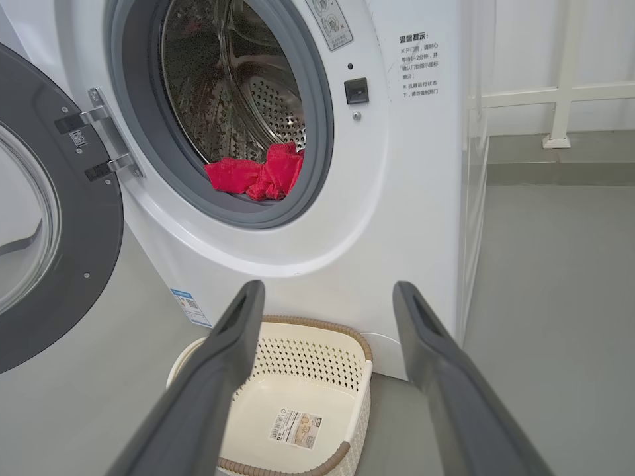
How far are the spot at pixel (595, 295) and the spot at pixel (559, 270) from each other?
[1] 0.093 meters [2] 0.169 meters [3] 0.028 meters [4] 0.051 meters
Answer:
1
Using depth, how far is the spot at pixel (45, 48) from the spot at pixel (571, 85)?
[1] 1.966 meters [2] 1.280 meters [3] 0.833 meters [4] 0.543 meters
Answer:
2
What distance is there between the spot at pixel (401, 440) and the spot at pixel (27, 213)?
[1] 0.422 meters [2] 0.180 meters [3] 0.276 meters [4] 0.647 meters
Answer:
4
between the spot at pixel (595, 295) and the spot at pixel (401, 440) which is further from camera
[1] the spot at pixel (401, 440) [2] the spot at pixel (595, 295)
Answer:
2
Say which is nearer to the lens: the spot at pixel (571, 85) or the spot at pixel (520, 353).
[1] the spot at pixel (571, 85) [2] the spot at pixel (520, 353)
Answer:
2
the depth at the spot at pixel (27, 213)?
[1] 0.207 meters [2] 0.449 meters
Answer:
2
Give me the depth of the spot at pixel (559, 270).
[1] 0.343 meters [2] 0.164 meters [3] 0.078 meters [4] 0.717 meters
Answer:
4
